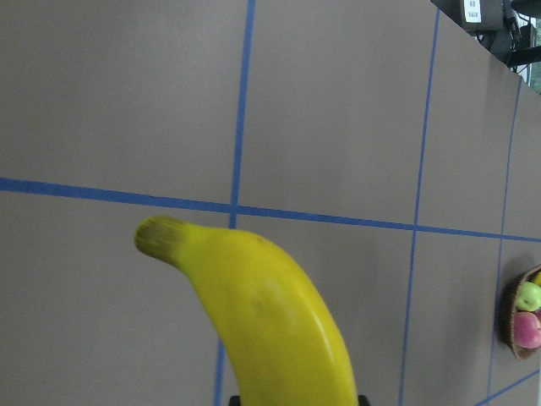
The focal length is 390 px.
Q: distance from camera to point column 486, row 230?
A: ~90 centimeters
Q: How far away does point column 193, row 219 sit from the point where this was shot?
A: ~42 centimeters
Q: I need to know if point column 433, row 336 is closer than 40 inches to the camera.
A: yes
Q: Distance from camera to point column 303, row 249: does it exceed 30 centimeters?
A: yes
